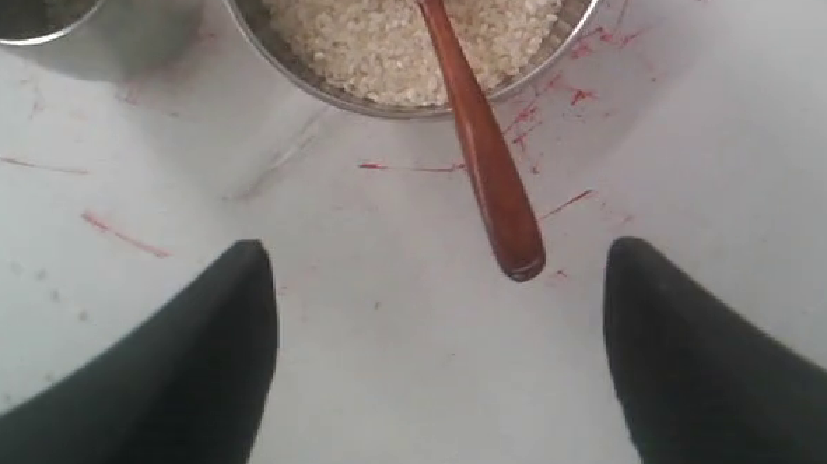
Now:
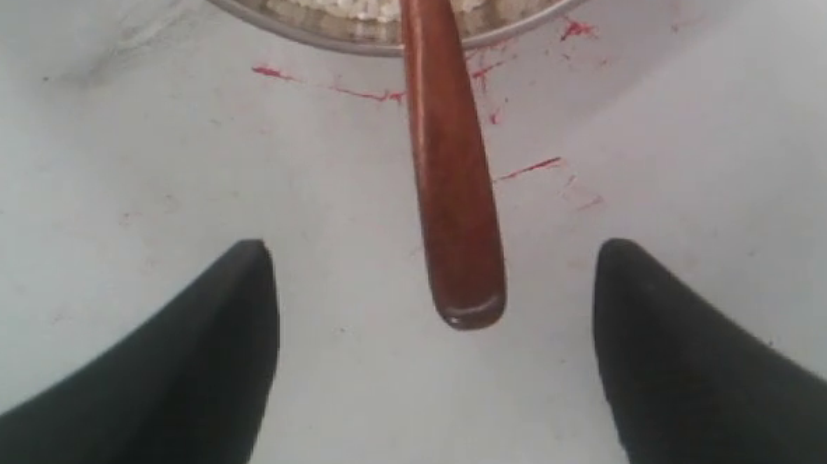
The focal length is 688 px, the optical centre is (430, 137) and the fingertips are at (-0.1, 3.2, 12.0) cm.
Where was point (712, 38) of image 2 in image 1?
[683, 82]
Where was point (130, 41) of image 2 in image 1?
[276, 162]
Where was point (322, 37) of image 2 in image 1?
[398, 112]
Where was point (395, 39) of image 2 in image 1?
[446, 107]
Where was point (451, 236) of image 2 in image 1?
[499, 216]
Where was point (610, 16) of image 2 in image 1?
[603, 80]
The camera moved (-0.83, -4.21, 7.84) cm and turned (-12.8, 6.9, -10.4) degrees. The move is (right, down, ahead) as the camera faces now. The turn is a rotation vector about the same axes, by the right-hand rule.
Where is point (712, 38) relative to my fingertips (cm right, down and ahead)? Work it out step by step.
In image 1: (683, 82)
Lens distortion: small
Corrected for the turn = (683, 82) rotated by (12.8, -6.9, 10.4) degrees = (619, -32)
Disparity in x = 619 - 712 = -93 px
Pixels from centre = 619 - 430 = 189 px
Depth = (focal length × move right - pixels from centre × move ahead) / disparity = (688 × (-0.83) - 189 × 7.84) / (-93) = (-571.04 - 1481.76) / (-93) = -2052.8 / (-93) = 22.1 cm
Right of the camera = (x - centre x) × depth / focal length = (712 - 430) × 22.1 / 688 = 9.1 cm
Down from the camera = (y - centre y) × depth / focal length = (38 - 137) × 22.1 / 688 = -3.2 cm
From the fingertips = (right, down, depth) - fingertips = (9.1, -3.2, 22.1) - (-0.1, 3.2, 12.0) = (9.2, -6.4, 10.1) cm
Between the fingers? no
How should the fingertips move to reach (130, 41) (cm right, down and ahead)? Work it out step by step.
In image 1: (276, 162)
Lens distortion: small
Corrected for the turn = (276, 162) rotated by (12.8, -6.9, 10.4) degrees = (194, -33)
Disparity in y = -33 - 41 = -74 px
Pixels from centre = -33 - 137 = -170 px
Depth = (focal length × move down - pixels from centre × move ahead) / disparity = (688 × (-4.21) - (-170) × 7.84) / (-74) = (-2896.48 - (-1332.8)) / (-74) = -1563.68 / (-74) = 21.1 cm
Right of the camera = (x - centre x) × depth / focal length = (130 - 430) × 21.1 / 688 = -9.2 cm
Down from the camera = (y - centre y) × depth / focal length = (41 - 137) × 21.1 / 688 = -2.9 cm
From the fingertips = (right, down, depth) - fingertips = (-9.2, -2.9, 21.1) - (-0.1, 3.2, 12.0) = (-9.1, -6.1, 9.1) cm
Between the fingers? no
